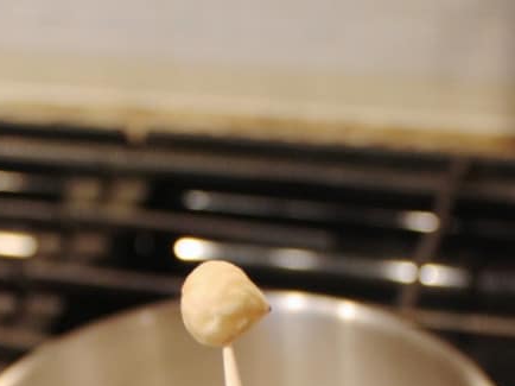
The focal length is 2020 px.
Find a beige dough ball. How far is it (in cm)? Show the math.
Position in the image: (220, 303)
Edge pixels: (180, 307), (265, 299)
Size in the image = sqrt((265 - 180)**2 + (307 - 299)**2) = 85 px
Actual size ~ 1.7 cm
Distance from the camera = focal length * actual size / size in the image = 2020 * 1.7 / 85 = 40.4 cm
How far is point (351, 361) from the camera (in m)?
0.589
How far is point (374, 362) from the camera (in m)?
0.582
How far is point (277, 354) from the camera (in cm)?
60.1
